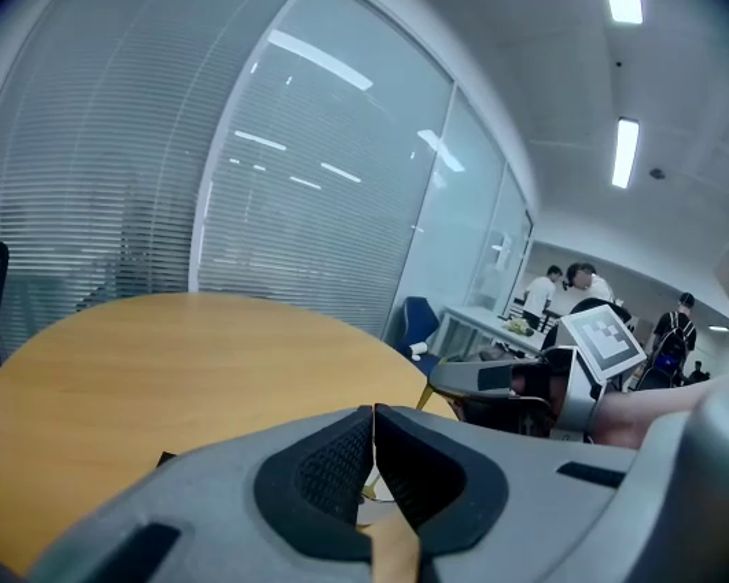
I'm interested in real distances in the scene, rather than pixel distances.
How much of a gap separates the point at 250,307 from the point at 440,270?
1.304m

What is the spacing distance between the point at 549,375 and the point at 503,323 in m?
1.838

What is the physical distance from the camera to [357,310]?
117.5 cm

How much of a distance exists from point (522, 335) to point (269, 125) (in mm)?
1995

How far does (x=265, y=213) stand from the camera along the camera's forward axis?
73.9cm

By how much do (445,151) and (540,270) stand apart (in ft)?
10.599

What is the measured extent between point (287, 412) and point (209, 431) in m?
0.127

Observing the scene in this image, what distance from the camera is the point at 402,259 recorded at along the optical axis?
125.8cm

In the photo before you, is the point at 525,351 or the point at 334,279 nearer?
the point at 334,279

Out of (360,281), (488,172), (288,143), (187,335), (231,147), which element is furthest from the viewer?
(488,172)

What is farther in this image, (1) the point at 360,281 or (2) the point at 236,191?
(1) the point at 360,281

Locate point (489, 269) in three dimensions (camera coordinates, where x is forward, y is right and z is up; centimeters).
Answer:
(213.8, 140.4, 26.0)

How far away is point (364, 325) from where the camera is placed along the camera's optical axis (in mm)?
1244

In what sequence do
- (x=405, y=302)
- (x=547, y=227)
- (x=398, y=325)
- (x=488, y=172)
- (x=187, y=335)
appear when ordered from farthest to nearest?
(x=547, y=227)
(x=488, y=172)
(x=398, y=325)
(x=405, y=302)
(x=187, y=335)

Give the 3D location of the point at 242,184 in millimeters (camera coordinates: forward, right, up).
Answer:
(654, -443, 396)

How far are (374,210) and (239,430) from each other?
40.27 inches

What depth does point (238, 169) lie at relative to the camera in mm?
627

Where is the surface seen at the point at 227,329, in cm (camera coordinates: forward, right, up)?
(48.3, -36.2, -9.8)

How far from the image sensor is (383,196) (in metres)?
1.029

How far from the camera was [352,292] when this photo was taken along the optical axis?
3.639ft

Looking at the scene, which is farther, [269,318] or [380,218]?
[380,218]

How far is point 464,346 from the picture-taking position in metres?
2.365

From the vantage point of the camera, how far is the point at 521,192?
7.004 ft
